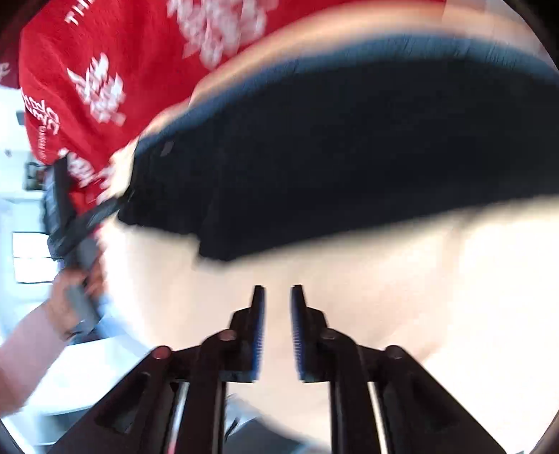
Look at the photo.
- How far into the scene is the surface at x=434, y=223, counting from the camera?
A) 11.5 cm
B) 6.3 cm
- A)
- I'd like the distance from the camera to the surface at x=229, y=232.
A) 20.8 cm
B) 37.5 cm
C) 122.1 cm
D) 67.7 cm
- A)
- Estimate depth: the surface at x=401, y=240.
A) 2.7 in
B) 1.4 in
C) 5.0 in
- C)
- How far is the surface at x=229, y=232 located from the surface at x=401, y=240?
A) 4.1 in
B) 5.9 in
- B)
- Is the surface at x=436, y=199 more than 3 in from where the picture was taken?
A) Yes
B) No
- A)
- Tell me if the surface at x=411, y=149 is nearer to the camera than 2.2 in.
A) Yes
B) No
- B)
